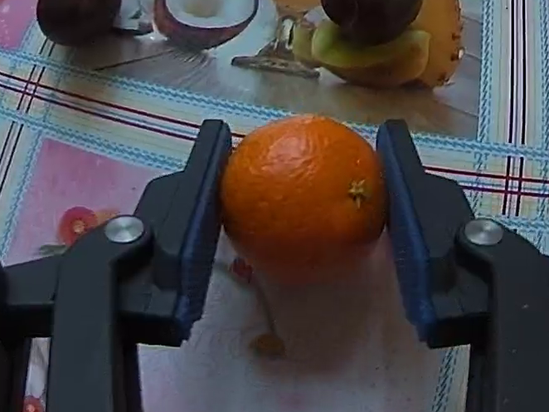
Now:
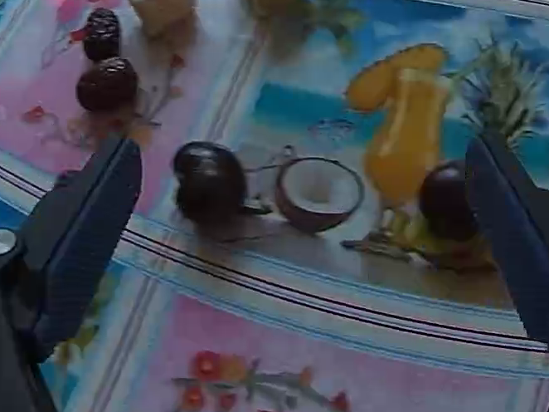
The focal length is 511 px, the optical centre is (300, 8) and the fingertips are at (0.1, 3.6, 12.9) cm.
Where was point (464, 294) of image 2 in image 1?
[385, 116]
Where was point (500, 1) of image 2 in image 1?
out of view
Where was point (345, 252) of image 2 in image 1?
[237, 71]
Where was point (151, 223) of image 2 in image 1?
[19, 60]
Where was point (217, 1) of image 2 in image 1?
out of view
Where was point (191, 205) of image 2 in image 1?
[54, 23]
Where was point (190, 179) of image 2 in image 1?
out of view
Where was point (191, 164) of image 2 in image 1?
out of view
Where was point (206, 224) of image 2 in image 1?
[76, 49]
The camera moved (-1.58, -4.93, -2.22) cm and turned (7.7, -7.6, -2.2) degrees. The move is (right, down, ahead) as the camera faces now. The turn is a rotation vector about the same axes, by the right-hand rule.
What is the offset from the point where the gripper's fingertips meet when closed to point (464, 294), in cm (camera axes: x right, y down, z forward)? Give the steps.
In image 1: (385, 116)
Lens distortion: too large to triangulate
Estimated depth ≈ 14.9 cm
Right of the camera ≈ 5.6 cm
Down from the camera ≈ 9.8 cm
From the fingertips = (right, down, depth) − fingertips = (5.6, 9.8, 14.9) − (0.1, 3.6, 12.9) = (5.5, 6.2, 2.0) cm
Would the fingertips close on that exact spot? no
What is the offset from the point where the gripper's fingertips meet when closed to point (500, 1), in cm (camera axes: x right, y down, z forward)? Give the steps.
In image 1: out of view, so can't triangulate
Estimated depth ≈ 22.7 cm
Right of the camera ≈ 9.4 cm
Down from the camera ≈ -0.3 cm
From the fingertips = (right, down, depth) − fingertips = (9.4, -0.3, 22.7) − (0.1, 3.6, 12.9) = (9.3, -3.9, 9.8) cm
Would the fingertips close on that exact spot? no
